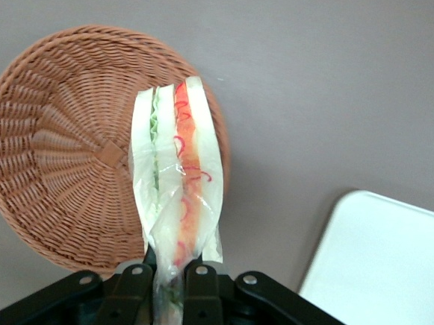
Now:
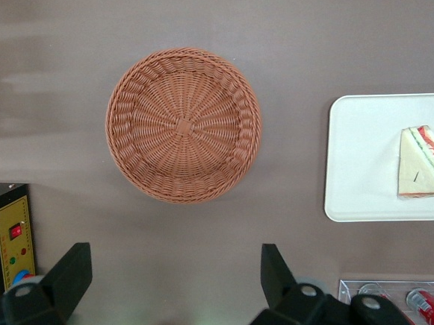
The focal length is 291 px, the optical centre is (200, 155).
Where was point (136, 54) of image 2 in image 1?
[76, 22]
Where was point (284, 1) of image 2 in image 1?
[324, 18]
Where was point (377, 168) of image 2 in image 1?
[376, 308]
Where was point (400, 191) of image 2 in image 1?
out of view
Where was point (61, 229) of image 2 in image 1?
out of view
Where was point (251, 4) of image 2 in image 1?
[272, 5]
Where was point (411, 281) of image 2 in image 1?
out of view
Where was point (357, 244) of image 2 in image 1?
out of view
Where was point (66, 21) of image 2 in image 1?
out of view
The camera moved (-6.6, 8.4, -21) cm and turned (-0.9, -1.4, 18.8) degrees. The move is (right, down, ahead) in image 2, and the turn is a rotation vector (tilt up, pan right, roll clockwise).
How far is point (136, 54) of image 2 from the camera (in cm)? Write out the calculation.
Match in image 1: (76, 22)
Lens distortion: small
With the camera's turn undone = (76, 22) rotated by (0.9, 1.4, -18.8) degrees = (47, 64)
Shift in x = 47 - 136 = -89 px
Pixels from centre = 47 - 200 = -153 px
Depth = (focal length × move right - pixels from centre × move ahead) / shift = (291 × (-6.6) - (-153) × (-21)) / (-89) = (-1920.6 - 3213) / (-89) = -5133.6 / (-89) = 57.7 cm
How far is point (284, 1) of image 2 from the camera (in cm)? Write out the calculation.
Match in image 1: (324, 18)
Lens distortion: small
With the camera's turn undone = (324, 18) rotated by (0.9, 1.4, -18.8) degrees = (281, -23)
Shift in y = -23 - 1 = -24 px
Pixels from centre = -23 - 155 = -178 px
Depth = (focal length × move down - pixels from centre × move ahead) / shift = (291 × 8.4 - (-178) × (-21)) / (-24) = (2444.4 - 3738) / (-24) = -1293.6 / (-24) = 53.9 cm
